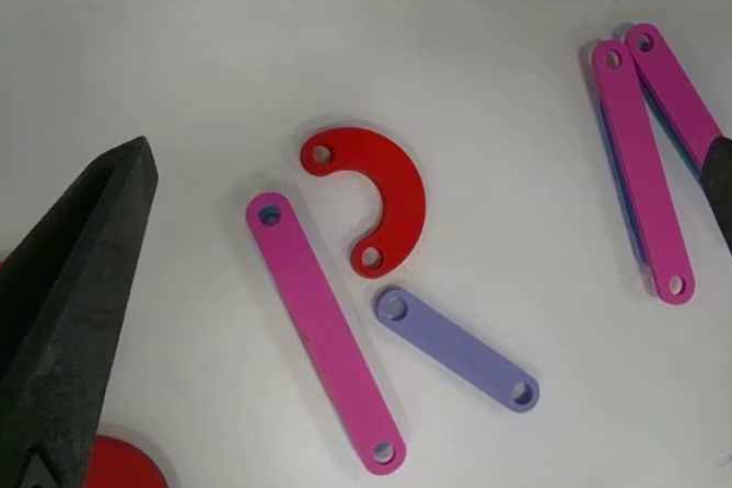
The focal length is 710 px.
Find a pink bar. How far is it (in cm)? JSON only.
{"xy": [311, 303], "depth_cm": 29.9}
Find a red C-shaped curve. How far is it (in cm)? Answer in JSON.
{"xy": [359, 150], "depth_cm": 31.4}
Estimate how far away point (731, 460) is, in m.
0.347
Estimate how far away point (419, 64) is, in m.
0.328
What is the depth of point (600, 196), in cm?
34.2
